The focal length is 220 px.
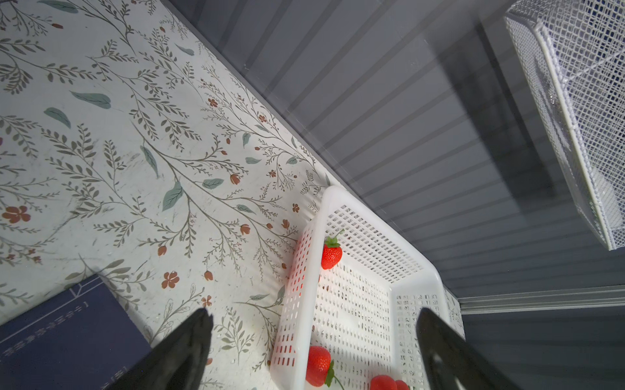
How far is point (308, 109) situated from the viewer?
469 mm

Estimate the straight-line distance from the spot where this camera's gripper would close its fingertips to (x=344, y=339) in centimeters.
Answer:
32.3

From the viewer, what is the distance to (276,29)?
38.4cm

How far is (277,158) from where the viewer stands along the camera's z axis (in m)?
0.41

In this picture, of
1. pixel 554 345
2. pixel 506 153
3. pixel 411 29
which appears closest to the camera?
pixel 411 29

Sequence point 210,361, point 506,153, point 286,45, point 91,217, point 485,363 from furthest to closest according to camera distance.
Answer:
1. point 506,153
2. point 286,45
3. point 210,361
4. point 91,217
5. point 485,363

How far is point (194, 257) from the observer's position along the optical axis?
0.26 m

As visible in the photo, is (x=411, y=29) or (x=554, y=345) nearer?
(x=411, y=29)

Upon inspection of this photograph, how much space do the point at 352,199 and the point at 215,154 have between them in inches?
8.55

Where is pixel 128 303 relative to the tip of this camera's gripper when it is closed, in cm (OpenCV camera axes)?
(-17.3, 4.5, 11.1)

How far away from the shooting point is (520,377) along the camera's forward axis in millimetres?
610

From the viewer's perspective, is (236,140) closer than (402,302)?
Yes

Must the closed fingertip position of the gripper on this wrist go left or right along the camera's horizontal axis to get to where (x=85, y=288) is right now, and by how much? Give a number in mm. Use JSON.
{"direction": "left", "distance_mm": 191}

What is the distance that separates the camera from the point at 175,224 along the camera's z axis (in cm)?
25.7

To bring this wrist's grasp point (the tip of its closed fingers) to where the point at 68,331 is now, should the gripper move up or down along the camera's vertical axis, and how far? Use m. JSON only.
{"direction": "down", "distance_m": 0.048}

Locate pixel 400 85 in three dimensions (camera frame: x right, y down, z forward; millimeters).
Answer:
(159, -184, 393)

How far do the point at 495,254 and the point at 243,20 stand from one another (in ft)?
2.65

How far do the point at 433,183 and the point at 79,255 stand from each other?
58.9cm

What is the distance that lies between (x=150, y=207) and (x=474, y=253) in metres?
0.77

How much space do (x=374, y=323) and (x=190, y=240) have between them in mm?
361

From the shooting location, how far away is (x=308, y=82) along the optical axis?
1.415ft

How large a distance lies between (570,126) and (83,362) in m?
0.52

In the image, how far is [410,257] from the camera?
418 millimetres

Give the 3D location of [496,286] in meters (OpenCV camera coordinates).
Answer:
(0.596, 0.279, 0.708)

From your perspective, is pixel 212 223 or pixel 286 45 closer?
pixel 212 223

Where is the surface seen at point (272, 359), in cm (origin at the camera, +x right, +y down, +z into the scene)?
(-4.9, 19.0, 26.8)

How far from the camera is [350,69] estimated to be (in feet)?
1.30
